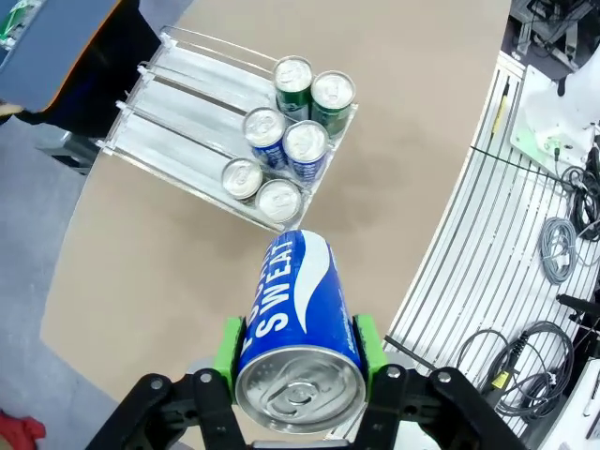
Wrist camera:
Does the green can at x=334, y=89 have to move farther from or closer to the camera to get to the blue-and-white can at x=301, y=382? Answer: closer
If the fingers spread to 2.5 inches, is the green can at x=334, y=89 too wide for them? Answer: no
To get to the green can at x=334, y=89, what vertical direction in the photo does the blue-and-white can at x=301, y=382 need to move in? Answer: up
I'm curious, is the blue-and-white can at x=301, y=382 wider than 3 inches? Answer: no
